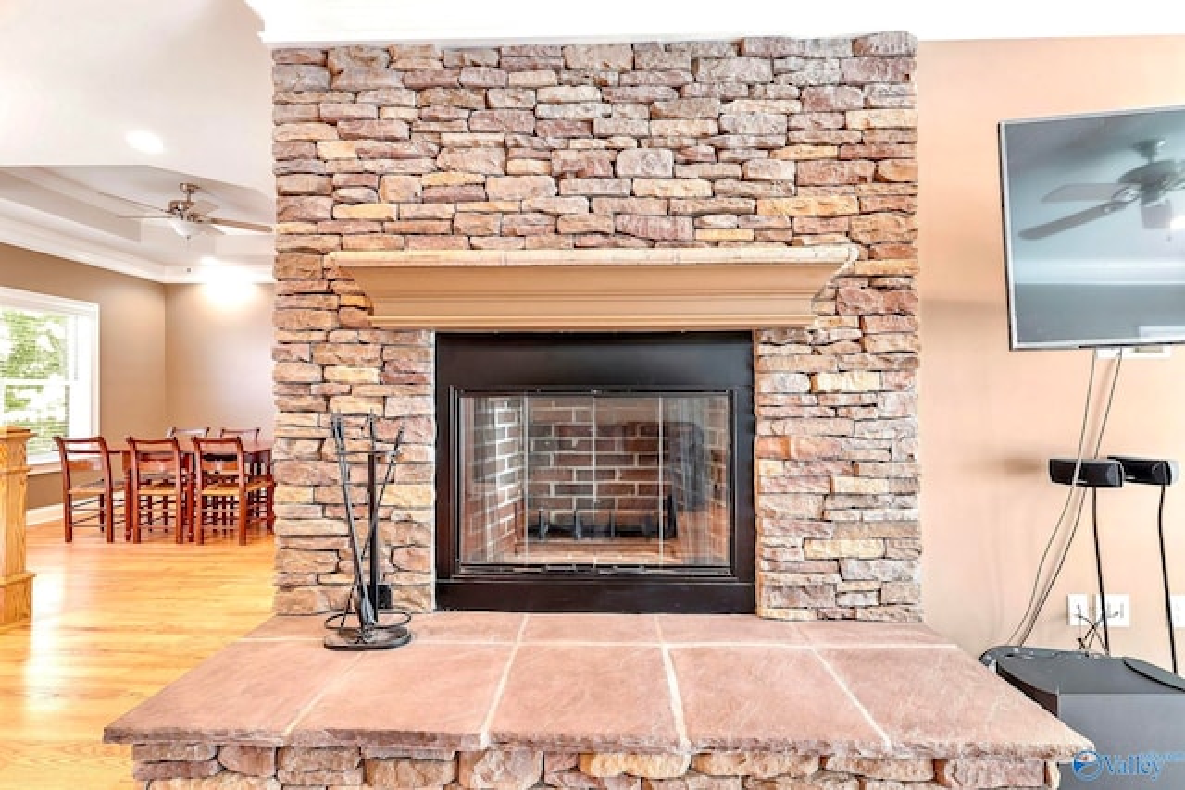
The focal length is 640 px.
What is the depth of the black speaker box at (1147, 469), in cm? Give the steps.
Edges: (1107, 458), (1178, 464)
True span ≈ 20.7 cm
Apparent span = √((1178 - 1107)² + (464 - 458)²) = 71 px
Depth = focal length × true span / apparent span = 640 × 20.7 / 71 = 186.6 cm
